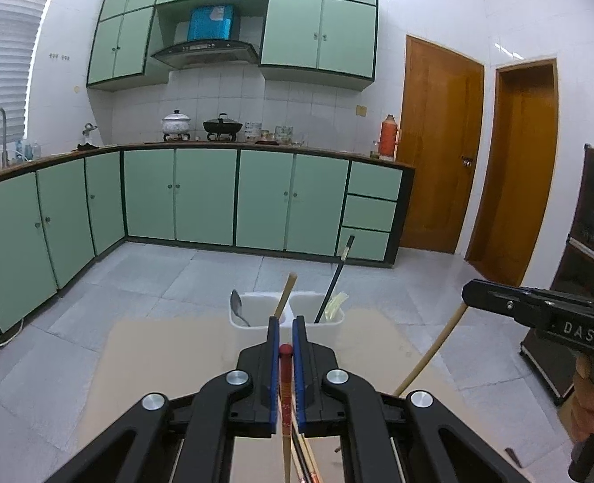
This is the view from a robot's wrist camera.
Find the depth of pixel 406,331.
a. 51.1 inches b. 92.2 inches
a. 51.1 inches
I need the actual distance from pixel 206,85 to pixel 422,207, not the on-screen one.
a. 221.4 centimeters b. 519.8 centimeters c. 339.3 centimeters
a. 221.4 centimeters
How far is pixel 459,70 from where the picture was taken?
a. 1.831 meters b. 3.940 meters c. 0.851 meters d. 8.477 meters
a. 1.831 meters
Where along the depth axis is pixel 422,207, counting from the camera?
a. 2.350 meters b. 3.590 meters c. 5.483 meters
a. 2.350 meters
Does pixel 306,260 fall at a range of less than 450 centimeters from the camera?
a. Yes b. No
a. Yes
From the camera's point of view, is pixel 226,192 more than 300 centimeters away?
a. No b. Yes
a. No
